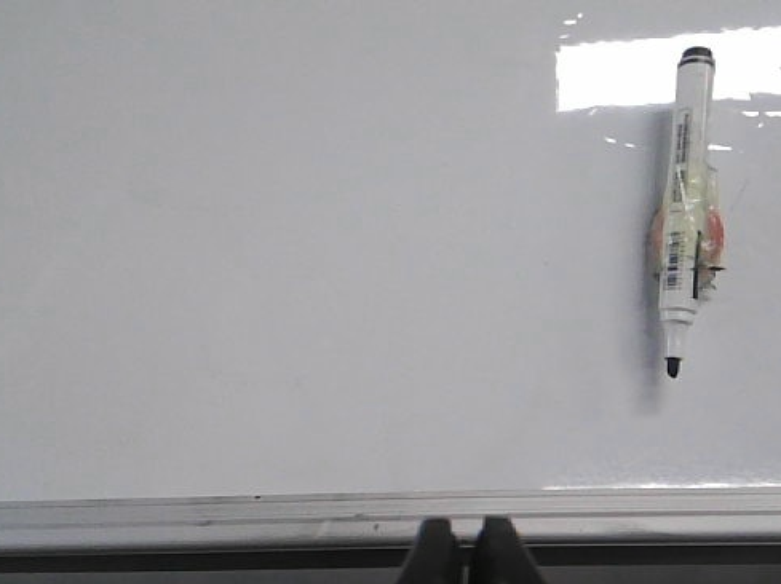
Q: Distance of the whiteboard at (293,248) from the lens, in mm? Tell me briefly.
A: The z-distance from the camera to the whiteboard at (293,248) is 337 mm.
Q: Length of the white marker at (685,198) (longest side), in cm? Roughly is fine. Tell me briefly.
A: The real-world length of the white marker at (685,198) comes to approximately 13 cm.
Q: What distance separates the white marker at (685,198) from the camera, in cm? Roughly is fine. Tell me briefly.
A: In camera coordinates, the white marker at (685,198) has a depth of 31 cm.
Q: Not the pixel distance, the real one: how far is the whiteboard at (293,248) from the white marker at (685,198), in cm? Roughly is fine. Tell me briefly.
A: The distance separating the whiteboard at (293,248) and the white marker at (685,198) is roughly 16 cm.
